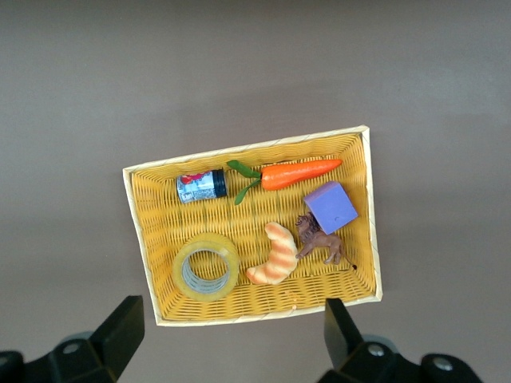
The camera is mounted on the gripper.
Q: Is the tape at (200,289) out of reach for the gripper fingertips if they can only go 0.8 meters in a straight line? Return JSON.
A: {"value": false}
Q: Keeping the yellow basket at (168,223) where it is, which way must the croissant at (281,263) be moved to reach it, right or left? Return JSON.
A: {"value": "left"}
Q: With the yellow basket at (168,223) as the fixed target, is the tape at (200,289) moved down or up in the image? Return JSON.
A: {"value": "up"}
